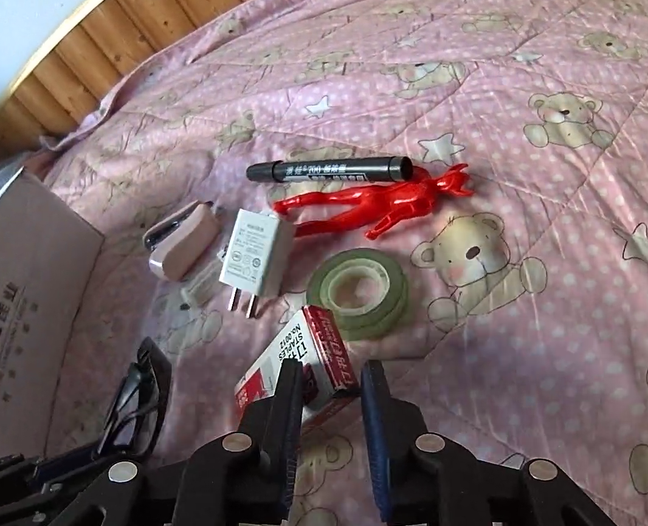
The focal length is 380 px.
The spot at pixel column 513, row 233 has a depth from the camera of 169 millimeters.
Between the spot at pixel column 357, row 105 and the spot at pixel column 582, row 486, the one that lies farther from the camera is the spot at pixel column 357, row 105.
Comparing how far the spot at pixel column 423, row 399 and the spot at pixel column 17, row 233 are from the camera, the nearer is the spot at pixel column 423, row 399.
The distance separating the spot at pixel column 513, row 233 and the spot at pixel column 582, row 486 is roughly 122 millimeters.
The spot at pixel column 55, row 313 appears at a camera distance of 275 millimeters.
From where the picture was taken, the spot at pixel column 514, row 20 is about 277 millimeters away.
